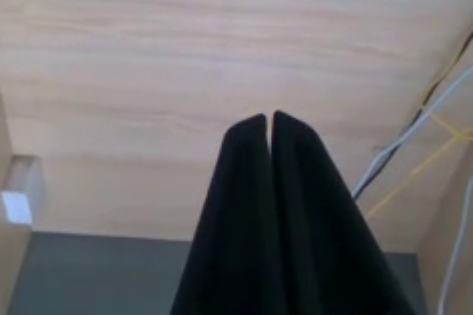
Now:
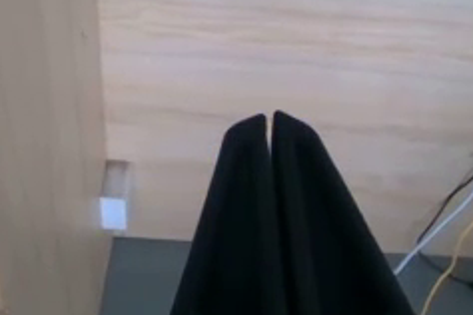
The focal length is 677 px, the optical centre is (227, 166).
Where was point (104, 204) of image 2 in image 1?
[7, 198]
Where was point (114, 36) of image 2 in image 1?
[2, 31]
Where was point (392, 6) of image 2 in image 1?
out of view
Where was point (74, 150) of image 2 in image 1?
out of view
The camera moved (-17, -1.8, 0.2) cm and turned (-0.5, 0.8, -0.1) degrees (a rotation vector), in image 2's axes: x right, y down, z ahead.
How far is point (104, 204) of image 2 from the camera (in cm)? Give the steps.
In image 1: (7, 198)
Lens distortion: small
Corrected for the turn = (7, 198) rotated by (0.5, -0.8, 0.1) degrees = (-3, 192)
Disparity in x = -3 - 104 = -107 px
Pixels from centre = -3 - 227 = -230 px
Depth = (focal length · move right - pixels from centre · move ahead) / disparity = (677 · (-17) - (-230) · 0.2) / (-107) = (-11509 - (-46)) / (-107) = -11463 / (-107) = 107.1 cm
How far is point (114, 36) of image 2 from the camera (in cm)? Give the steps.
In image 1: (2, 31)
Lens distortion: small
Corrected for the turn = (2, 31) rotated by (0.5, -0.8, 0.1) degrees = (-9, 24)
Disparity in x = -9 - 114 = -123 px
Pixels from centre = -9 - 227 = -236 px
Depth = (focal length · move right - pixels from centre · move ahead) / disparity = (677 · (-17) - (-236) · 0.2) / (-123) = (-11509 - (-47.2)) / (-123) = -11461.8 / (-123) = 93.2 cm
